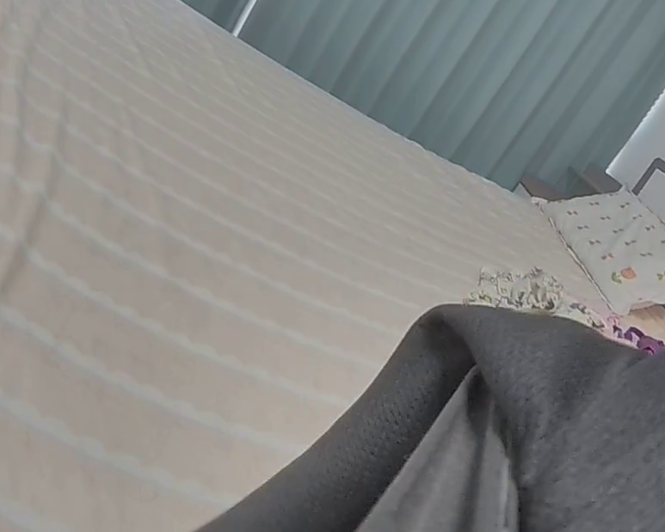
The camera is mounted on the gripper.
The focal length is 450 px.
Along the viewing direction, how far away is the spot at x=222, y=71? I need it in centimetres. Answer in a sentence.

Seen from the camera, the spot at x=222, y=71 lies at a depth of 113.1 centimetres.

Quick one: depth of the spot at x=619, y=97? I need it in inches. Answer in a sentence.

The camera is separated from the spot at x=619, y=97 by 64.9 inches.

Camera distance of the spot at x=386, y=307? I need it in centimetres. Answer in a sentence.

The range from the camera to the spot at x=386, y=307 is 71.5 centimetres.

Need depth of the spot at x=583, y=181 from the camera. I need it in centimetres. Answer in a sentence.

Seen from the camera, the spot at x=583, y=181 lies at a depth of 181.8 centimetres.

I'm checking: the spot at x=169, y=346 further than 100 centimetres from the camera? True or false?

False

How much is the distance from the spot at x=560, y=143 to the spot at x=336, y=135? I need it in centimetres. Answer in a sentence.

From the spot at x=560, y=143 to the spot at x=336, y=135 it is 120.8 centimetres.

